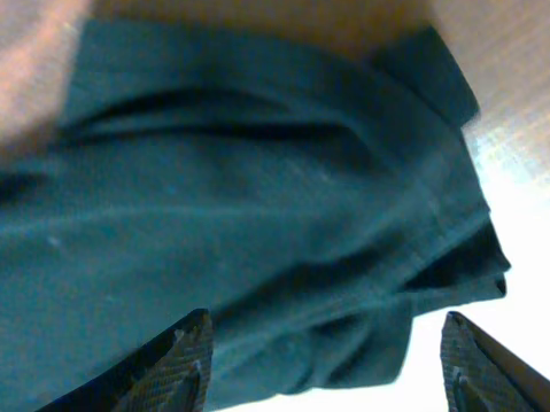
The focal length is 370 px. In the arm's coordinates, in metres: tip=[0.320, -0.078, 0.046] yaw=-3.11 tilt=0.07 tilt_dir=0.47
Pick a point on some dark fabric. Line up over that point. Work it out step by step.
Dark fabric: pixel (250, 188)
Where the gripper would land: (335, 246)
Gap right in the picture ≈ -0.028 m
Gap up in the picture ≈ 0.023 m
Picture right, in the arm's axes = (cos(yaw), sin(yaw)) = (cos(-3.11), sin(-3.11)) = (-1.000, -0.032)
Picture up, in the arm's axes = (-sin(yaw), cos(yaw)) = (0.032, -1.000)
Move = gap right · picture right + gap up · picture up = -0.028 · (-1.000, -0.032) + 0.023 · (0.032, -1.000) = (0.029, -0.022) m
New position = tip + move = (0.320, -0.078) + (0.029, -0.022) = (0.349, -0.100) m
Distance to move = √(0.029² + (-0.022)²) = 0.036 m
Lined up to begin with (within 0.02 m)? 0.036 ≥ 0.02, so no
